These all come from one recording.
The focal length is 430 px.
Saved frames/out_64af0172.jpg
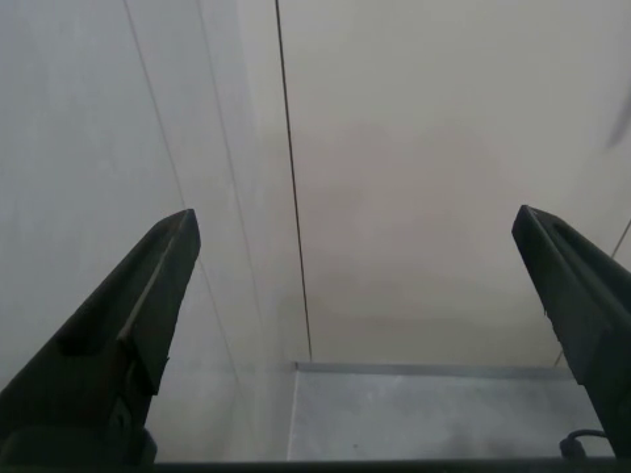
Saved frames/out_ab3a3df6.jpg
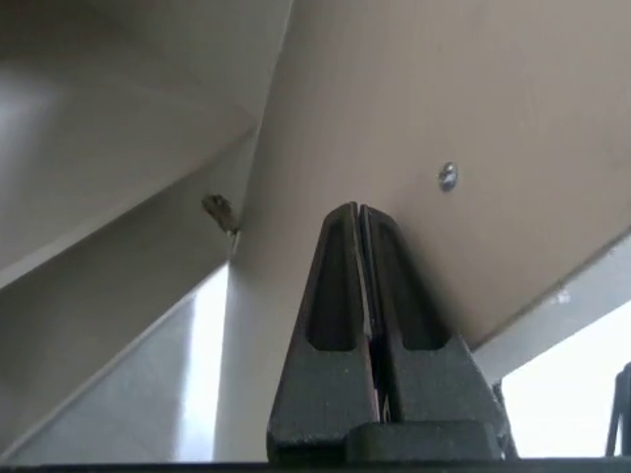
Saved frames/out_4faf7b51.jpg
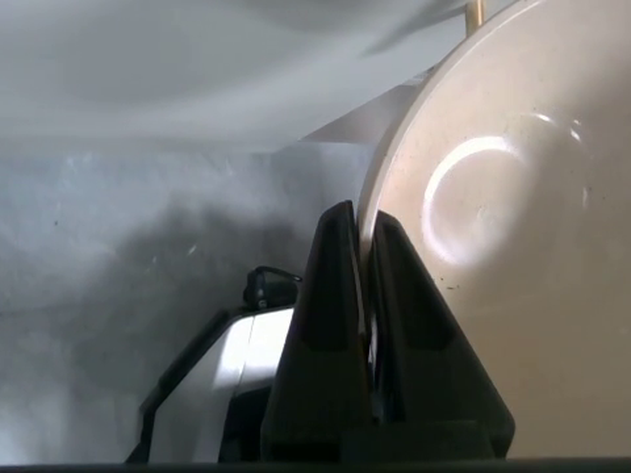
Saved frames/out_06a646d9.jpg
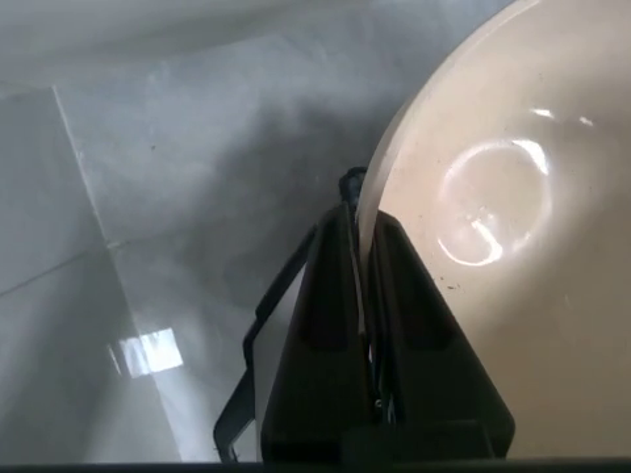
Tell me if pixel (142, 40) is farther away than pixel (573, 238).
Yes.

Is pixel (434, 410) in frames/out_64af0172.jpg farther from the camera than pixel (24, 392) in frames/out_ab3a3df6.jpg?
Yes.

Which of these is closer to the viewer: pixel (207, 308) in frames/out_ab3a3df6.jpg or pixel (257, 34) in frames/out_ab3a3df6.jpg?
Pixel (257, 34) in frames/out_ab3a3df6.jpg.

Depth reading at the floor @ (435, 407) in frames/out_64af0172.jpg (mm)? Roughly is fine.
762mm.

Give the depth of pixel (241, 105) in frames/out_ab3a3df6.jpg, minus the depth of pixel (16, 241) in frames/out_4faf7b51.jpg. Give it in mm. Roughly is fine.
-112mm.

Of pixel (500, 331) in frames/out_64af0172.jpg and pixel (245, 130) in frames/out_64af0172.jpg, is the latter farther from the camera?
No.

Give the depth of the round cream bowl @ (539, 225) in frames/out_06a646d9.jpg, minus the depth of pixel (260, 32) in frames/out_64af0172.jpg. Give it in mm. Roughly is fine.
-236mm.

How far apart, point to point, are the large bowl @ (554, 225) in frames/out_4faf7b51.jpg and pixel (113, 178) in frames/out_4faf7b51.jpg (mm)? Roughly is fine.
659mm.

